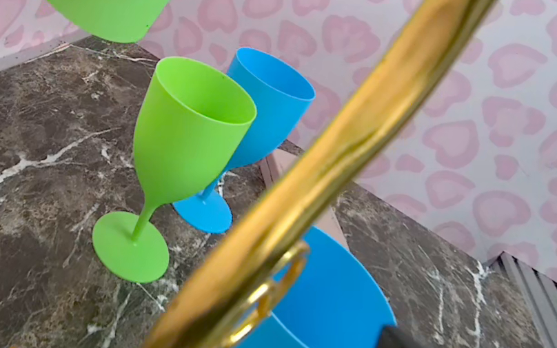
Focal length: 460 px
Is the spot at (156, 153) less than 14cm out from the lens? Return a boolean. False
From the spot at (544, 77), how far is the spot at (289, 347) (centimetres)? 67.6cm.
Would you say the spot at (289, 347) sits under 30cm away from the camera? Return a boolean. True
closest to cam between the spot at (39, 222) and the spot at (544, 77)? The spot at (39, 222).
